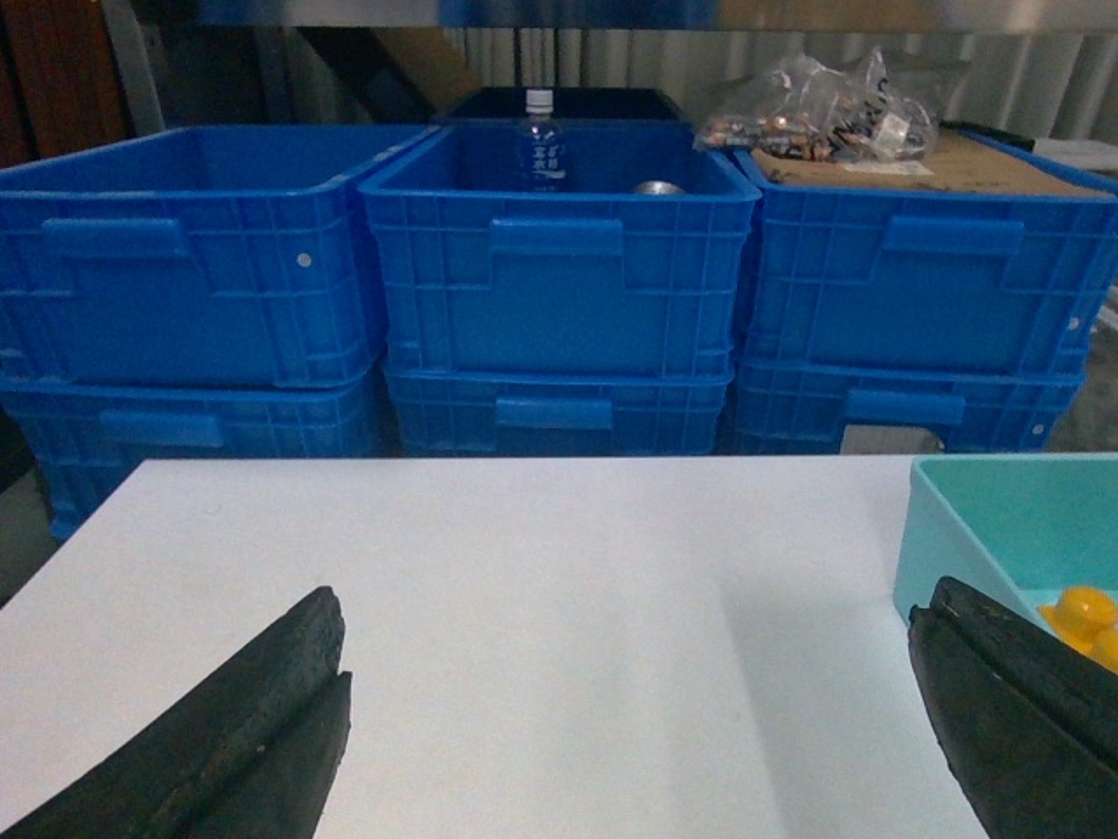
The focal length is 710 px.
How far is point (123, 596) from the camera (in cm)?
45.7
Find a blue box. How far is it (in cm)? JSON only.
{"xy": [596, 278], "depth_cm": 57.3}
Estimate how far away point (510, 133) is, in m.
0.87
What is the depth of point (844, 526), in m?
0.52
